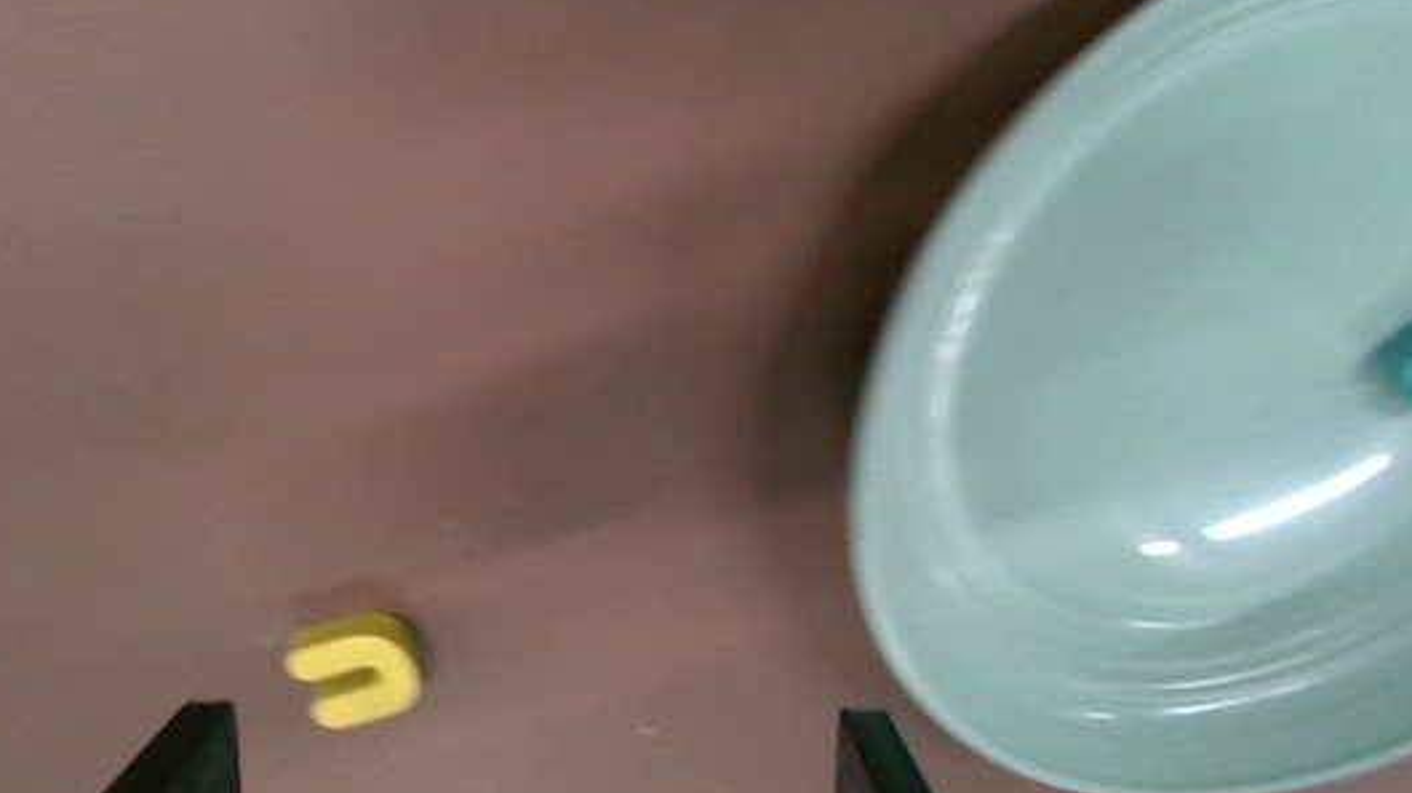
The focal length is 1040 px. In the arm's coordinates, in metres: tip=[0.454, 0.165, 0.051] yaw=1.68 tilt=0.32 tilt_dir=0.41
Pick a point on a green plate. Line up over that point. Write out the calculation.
Green plate: pixel (1170, 407)
Going straight down, the gripper lands at: (532, 531)
Error right in the image ≈ 0.133 m
Error up in the image ≈ 0.024 m
Image right, in the arm's axes = (cos(yaw), sin(yaw)) = (cos(1.68), sin(1.68)) = (-0.109, 0.994)
Image up, in the arm's axes = (-sin(yaw), cos(yaw)) = (-0.994, -0.109)
Move = error right · image right + error up · image up = 0.133 · (-0.109, 0.994) + 0.024 · (-0.994, -0.109) = (-0.038, 0.130) m
New position = tip + move = (0.454, 0.165) + (-0.038, 0.130) = (0.416, 0.295) m
Length of the move = √((-0.038)² + 0.130²) = 0.135 m
Lined up before moving (within 0.02 m)? 0.135 ≥ 0.02, so no
